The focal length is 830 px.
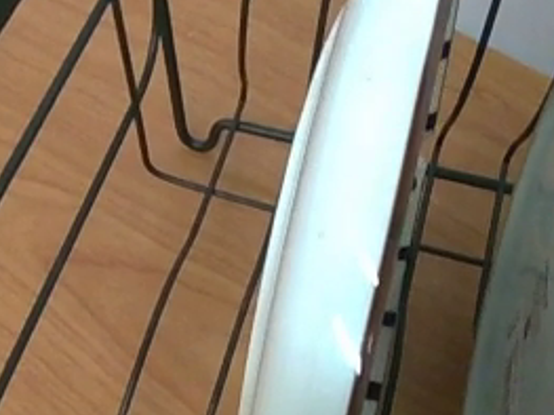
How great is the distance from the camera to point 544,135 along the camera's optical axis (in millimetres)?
224

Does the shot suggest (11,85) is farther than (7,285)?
Yes

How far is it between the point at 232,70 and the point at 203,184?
0.065 m

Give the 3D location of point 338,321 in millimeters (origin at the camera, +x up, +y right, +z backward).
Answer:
(-15, 8, -105)

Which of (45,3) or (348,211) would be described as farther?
(45,3)

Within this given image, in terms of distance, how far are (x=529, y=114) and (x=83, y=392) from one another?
0.225m

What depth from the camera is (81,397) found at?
28.6 cm

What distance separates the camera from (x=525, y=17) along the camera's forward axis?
0.375 metres

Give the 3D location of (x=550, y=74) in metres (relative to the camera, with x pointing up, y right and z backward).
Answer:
(0.059, 0.122, -0.387)

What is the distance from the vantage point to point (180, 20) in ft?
1.298

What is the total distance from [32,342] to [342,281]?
0.218 m

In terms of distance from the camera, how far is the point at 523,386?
196mm

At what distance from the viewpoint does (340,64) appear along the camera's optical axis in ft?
0.384

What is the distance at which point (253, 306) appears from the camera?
0.312 meters

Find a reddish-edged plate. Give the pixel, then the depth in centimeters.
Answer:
(344, 302), 10.5 centimeters

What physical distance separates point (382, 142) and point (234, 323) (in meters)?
0.206

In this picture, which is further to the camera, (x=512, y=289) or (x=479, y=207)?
(x=479, y=207)

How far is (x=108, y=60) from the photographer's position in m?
0.378
